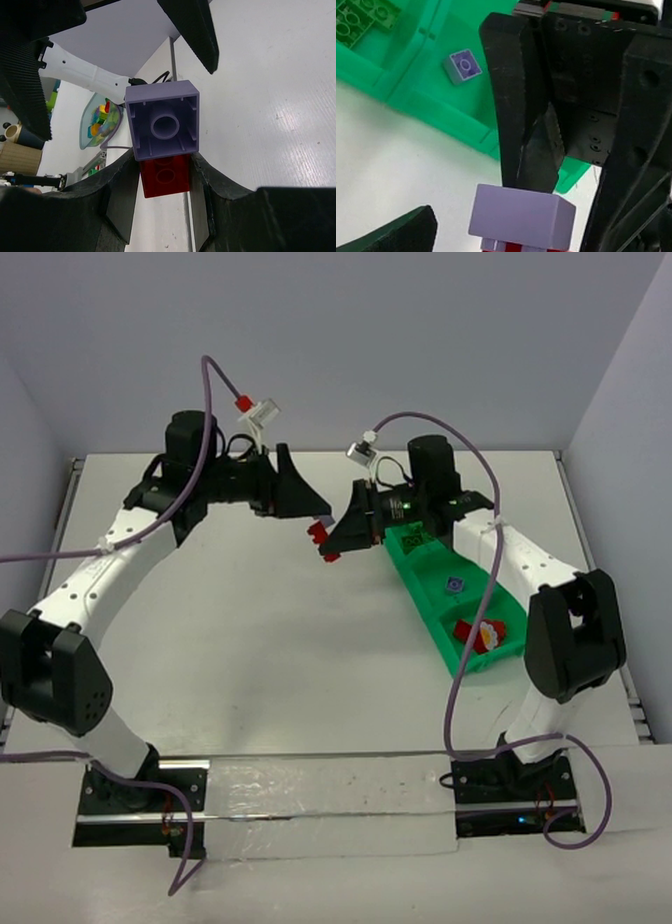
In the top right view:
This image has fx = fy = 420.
> Depth of the small purple brick located at 464,66 from the viewer?
1. 48.4 centimetres
2. 17.5 centimetres
3. 29.1 centimetres
1.
> For the small purple brick located at 464,66, is its width over 2 centimetres?
1. Yes
2. No
1.
